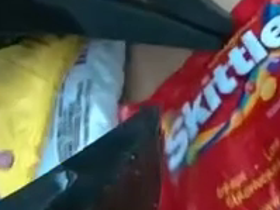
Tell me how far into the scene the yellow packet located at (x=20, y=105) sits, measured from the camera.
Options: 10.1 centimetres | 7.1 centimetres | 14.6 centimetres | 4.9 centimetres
14.6 centimetres
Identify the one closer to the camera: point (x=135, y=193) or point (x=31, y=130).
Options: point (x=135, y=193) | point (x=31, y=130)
point (x=135, y=193)
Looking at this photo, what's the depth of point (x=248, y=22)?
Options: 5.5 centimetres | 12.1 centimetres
12.1 centimetres
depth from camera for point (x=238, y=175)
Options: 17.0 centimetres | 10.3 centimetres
10.3 centimetres
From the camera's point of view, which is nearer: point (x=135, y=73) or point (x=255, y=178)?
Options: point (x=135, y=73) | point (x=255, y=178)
point (x=255, y=178)
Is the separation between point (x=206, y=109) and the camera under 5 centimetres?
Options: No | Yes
No
